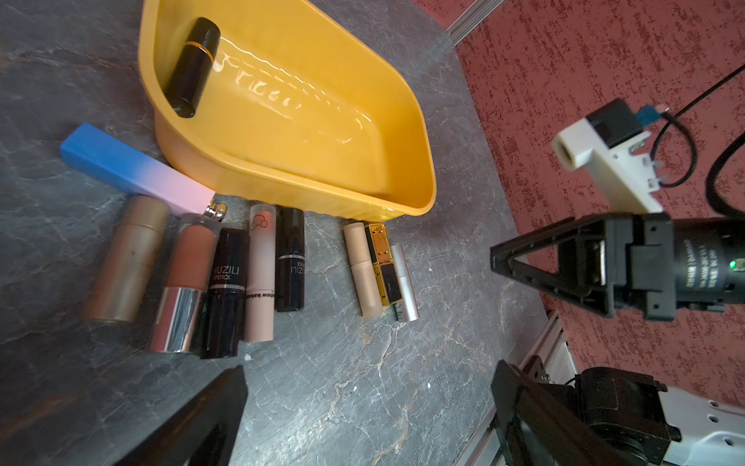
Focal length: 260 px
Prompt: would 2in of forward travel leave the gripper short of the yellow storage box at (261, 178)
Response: Yes.

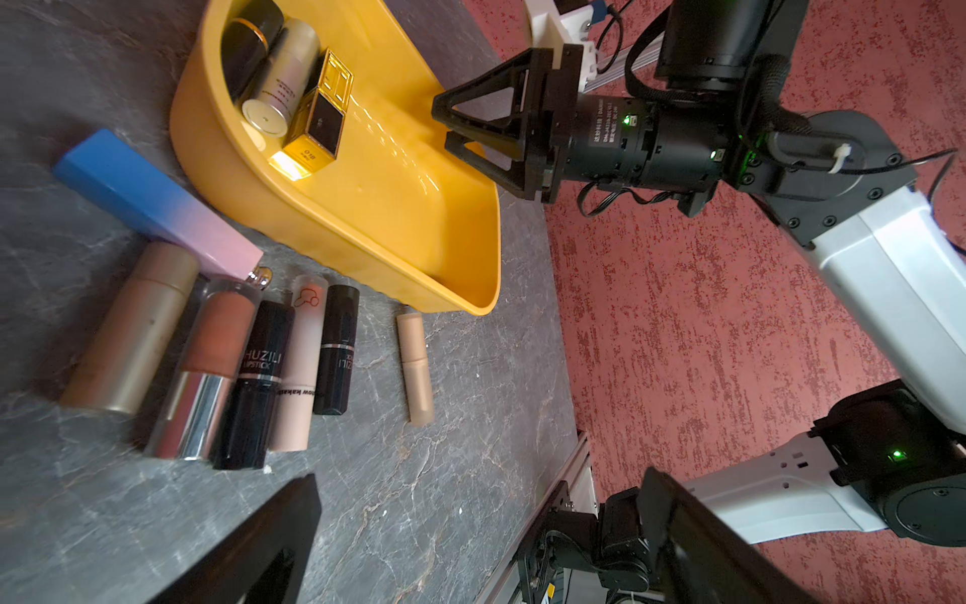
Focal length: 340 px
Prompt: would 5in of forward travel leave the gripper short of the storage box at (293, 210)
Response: No.

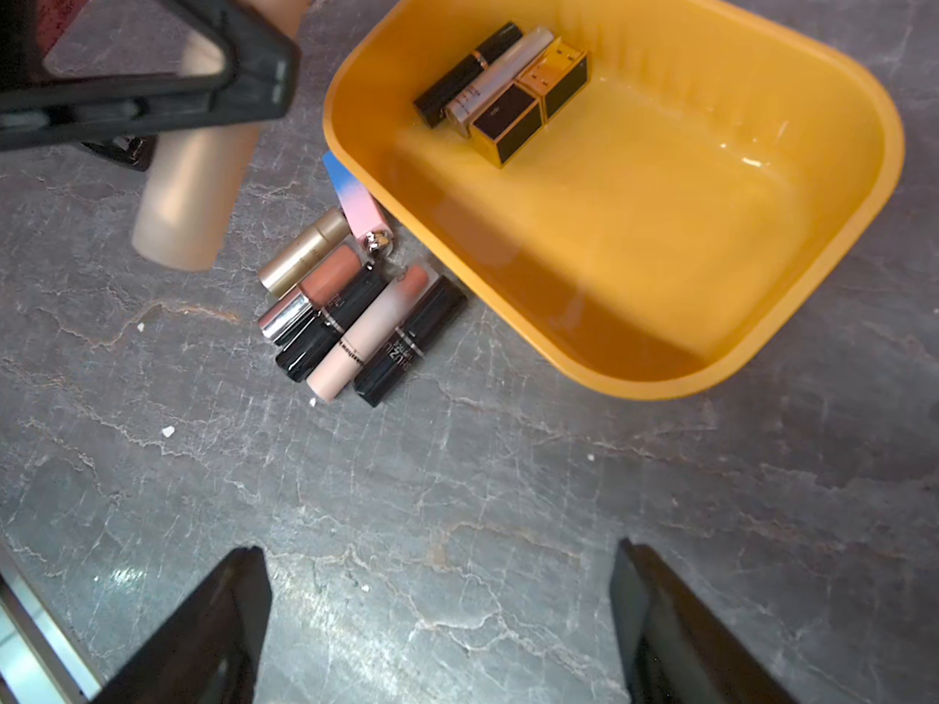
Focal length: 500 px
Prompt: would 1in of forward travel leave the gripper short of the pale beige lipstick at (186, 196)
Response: Yes.

